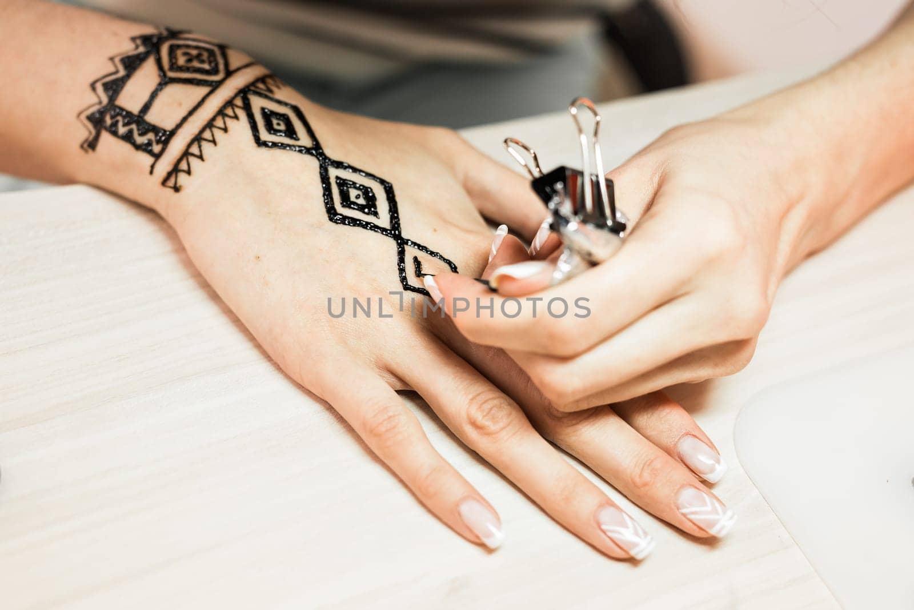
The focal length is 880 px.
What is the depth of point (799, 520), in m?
0.253
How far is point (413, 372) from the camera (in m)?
0.282
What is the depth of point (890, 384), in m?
0.286
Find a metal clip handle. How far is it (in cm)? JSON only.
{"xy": [597, 158], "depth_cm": 24.5}
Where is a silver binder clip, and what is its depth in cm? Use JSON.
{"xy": [578, 200], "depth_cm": 22.9}
